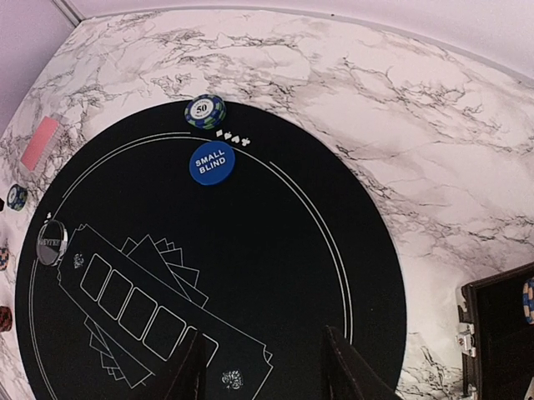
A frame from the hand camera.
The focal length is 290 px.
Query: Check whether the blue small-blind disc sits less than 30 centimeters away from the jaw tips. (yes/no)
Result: Yes
